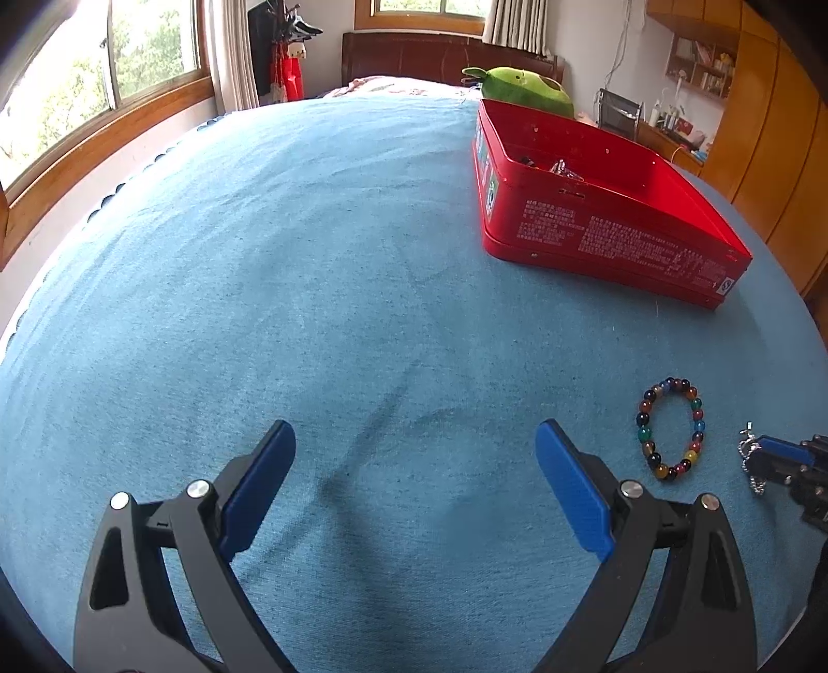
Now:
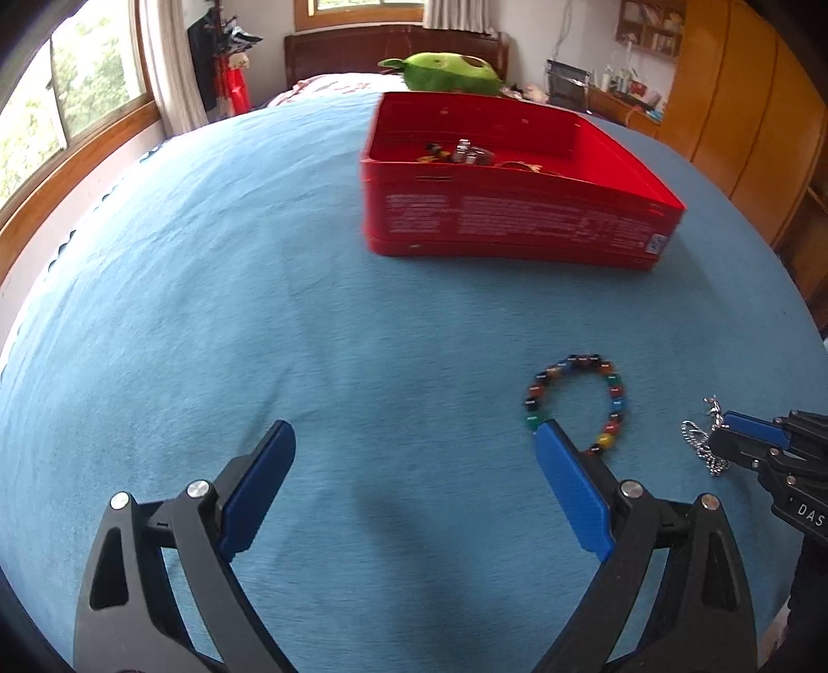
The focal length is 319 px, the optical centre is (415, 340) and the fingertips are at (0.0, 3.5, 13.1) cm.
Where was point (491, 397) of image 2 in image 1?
[610, 410]
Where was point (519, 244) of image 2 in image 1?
[621, 269]
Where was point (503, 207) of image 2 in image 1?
[618, 232]
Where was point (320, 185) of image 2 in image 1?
[420, 178]
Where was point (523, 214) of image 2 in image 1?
[632, 242]
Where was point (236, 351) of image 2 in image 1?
[349, 334]
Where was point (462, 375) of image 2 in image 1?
[588, 386]
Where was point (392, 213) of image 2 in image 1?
[524, 218]
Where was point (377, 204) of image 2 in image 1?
[511, 208]
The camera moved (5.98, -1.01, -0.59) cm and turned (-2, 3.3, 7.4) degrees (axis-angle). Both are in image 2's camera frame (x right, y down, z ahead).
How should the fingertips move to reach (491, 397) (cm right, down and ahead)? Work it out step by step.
Match in image 1: (610, 410)
Lens distortion: too large to triangulate
Depth by eye ≈ 15.5 cm
Right of the camera = (x − centre x) × depth / focal length = (491 − 415) × 15.5 / 319 = 3.7 cm
Down from the camera = (y − centre y) × depth / focal length = (397 − 340) × 15.5 / 319 = 2.8 cm
From the fingertips = (right, down, depth) − fingertips = (3.7, 2.8, 15.5) − (0.0, 3.5, 13.1) = (3.7, -0.7, 2.4) cm
Between the fingers? no
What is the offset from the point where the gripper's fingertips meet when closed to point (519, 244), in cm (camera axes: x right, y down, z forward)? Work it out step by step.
Match in image 1: (621, 269)
Lens distortion: too large to triangulate
Depth by eye ≈ 20.4 cm
Right of the camera ≈ 7.1 cm
Down from the camera ≈ -6.7 cm
From the fingertips = (right, down, depth) − fingertips = (7.1, -6.7, 20.4) − (0.0, 3.5, 13.1) = (7.1, -10.2, 7.3) cm
Between the fingers? no
